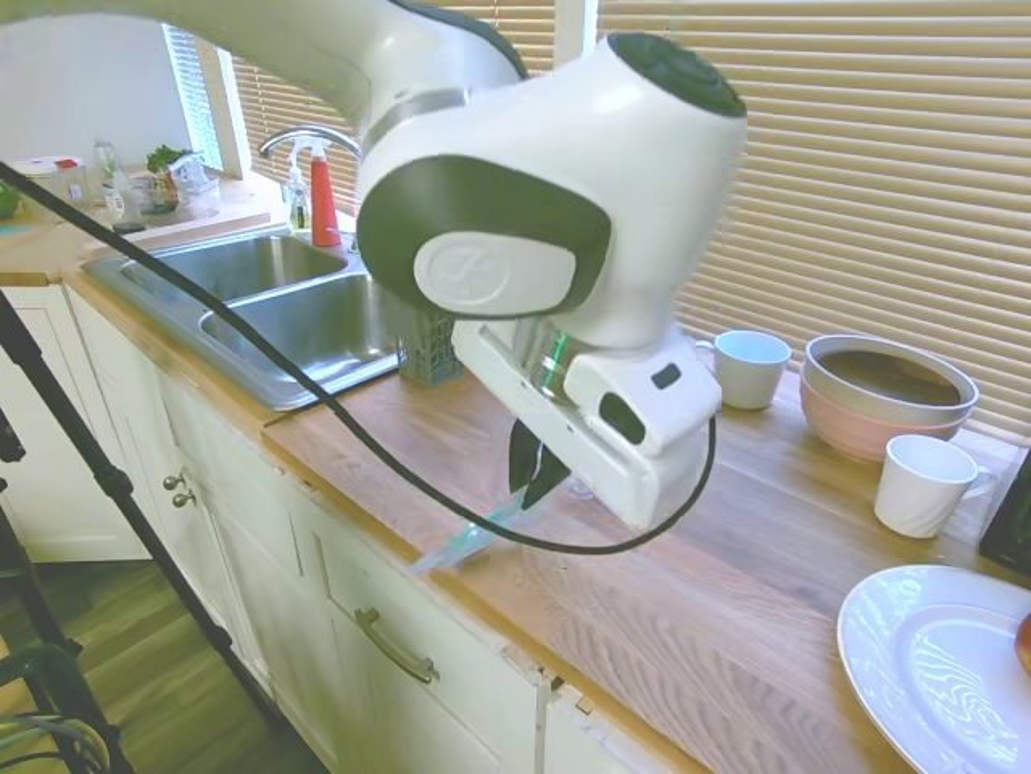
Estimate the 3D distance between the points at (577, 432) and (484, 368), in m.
0.092
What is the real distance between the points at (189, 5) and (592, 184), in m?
0.197
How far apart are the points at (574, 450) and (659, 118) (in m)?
0.219
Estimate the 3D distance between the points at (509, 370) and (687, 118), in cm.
21.5
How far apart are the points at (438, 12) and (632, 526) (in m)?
0.314
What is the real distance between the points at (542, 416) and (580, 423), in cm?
3.4
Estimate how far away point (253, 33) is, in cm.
29.6
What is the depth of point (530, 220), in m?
0.254
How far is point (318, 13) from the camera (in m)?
0.297
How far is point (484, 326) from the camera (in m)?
0.436
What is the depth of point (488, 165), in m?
0.249
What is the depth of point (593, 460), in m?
0.398
